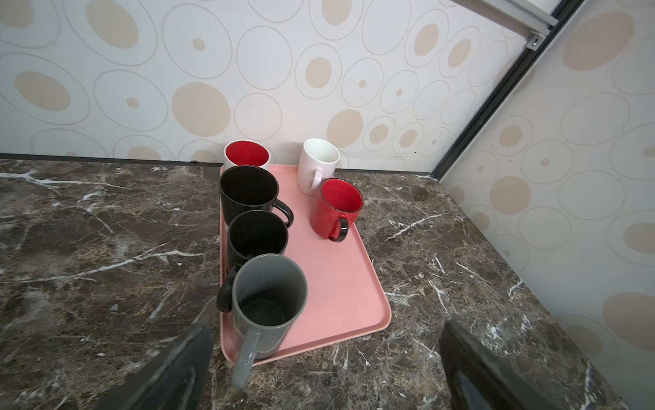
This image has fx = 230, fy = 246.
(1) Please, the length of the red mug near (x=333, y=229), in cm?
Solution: approximately 11.5 cm
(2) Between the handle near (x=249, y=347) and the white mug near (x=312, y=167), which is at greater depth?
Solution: the white mug
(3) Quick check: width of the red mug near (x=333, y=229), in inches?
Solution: approximately 3.1 in
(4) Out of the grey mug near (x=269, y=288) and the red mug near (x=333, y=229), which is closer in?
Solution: the grey mug
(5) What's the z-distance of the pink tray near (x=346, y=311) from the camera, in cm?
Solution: approximately 37.9 cm
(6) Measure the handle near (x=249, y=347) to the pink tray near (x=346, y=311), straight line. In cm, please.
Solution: approximately 19.8 cm
